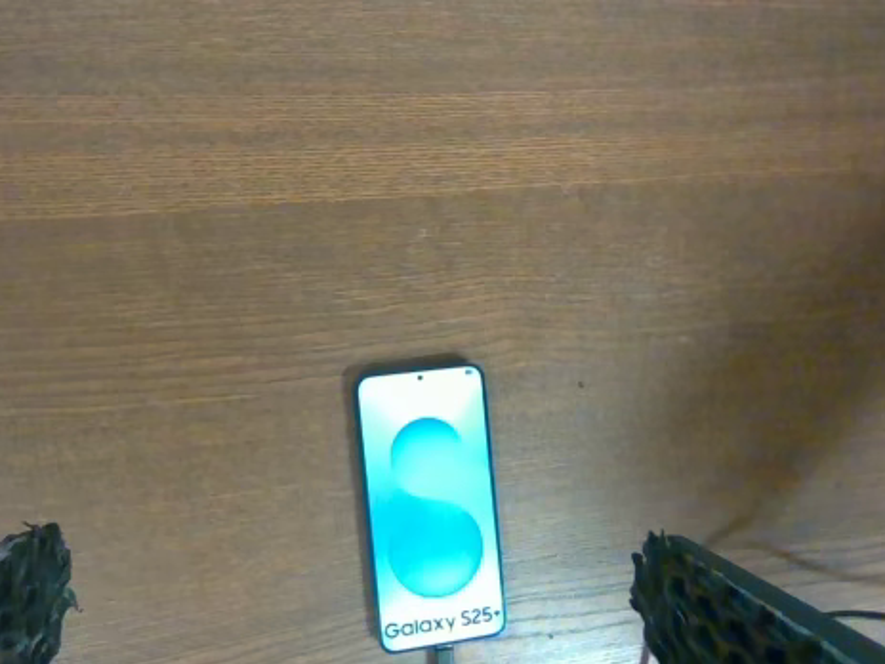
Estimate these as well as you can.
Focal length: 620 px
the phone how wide 7.3 centimetres
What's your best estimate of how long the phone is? 15.7 centimetres
